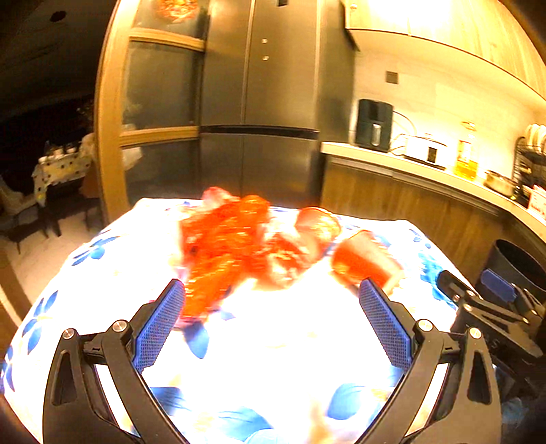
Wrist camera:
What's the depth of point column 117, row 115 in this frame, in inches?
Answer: 27.6
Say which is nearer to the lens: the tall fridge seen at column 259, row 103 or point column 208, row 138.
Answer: tall fridge seen at column 259, row 103
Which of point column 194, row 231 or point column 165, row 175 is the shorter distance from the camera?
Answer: point column 194, row 231
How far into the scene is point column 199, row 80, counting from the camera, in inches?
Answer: 40.1
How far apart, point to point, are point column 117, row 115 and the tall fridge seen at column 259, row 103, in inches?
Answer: 27.4
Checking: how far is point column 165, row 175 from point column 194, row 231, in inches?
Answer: 43.8
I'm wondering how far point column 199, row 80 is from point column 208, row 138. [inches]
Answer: 16.0
